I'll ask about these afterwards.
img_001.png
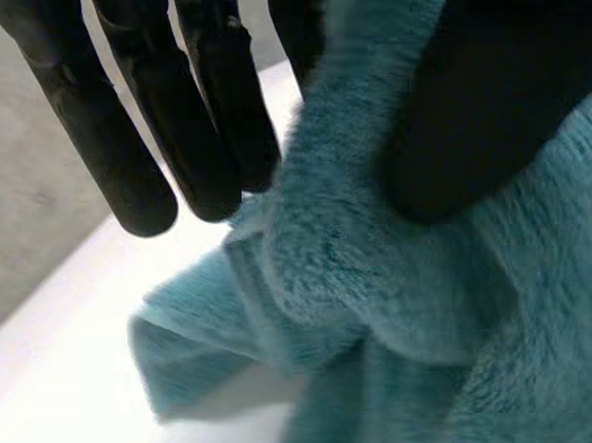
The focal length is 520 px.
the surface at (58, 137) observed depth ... 664 mm
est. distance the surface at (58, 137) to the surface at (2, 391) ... 352 mm
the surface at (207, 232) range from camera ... 458 mm
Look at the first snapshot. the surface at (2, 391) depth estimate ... 429 mm
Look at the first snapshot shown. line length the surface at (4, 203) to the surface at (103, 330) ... 287 mm
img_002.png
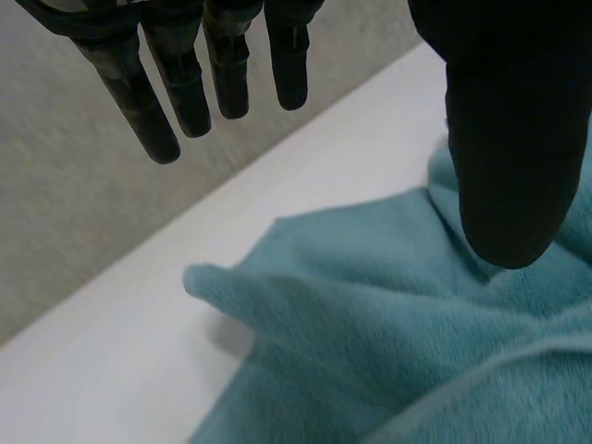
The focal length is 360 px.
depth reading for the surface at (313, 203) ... 463 mm
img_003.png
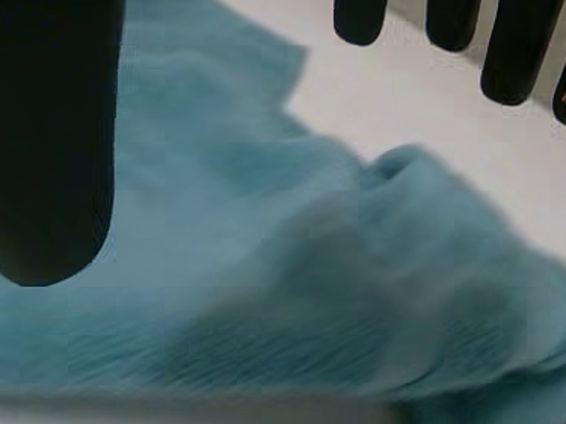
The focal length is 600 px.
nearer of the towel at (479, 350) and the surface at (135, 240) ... the towel at (479, 350)
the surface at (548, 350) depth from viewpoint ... 191 mm
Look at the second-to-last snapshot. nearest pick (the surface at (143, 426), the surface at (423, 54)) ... the surface at (143, 426)
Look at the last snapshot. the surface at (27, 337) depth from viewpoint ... 207 mm
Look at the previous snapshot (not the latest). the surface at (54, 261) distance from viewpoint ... 587 mm
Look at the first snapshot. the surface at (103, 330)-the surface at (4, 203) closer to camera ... the surface at (103, 330)
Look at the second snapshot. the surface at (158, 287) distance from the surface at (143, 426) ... 198 mm
